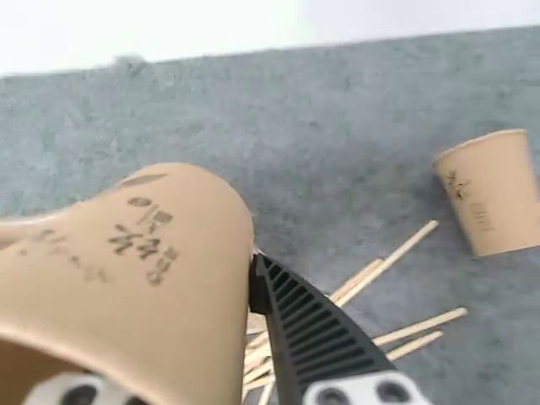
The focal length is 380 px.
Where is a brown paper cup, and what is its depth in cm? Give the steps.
Location: (488, 177)
Endpoints: (477, 138), (502, 251)
Size in the image = sqrt((502 - 477)^2 + (251 - 138)^2) = 116 px
Actual size: about 8.6 cm
Depth = focal length * actual size / size in the image = 380 * 8.6 / 116 = 28.2 cm
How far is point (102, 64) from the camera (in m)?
0.45
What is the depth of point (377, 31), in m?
0.41
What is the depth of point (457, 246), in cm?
32.7
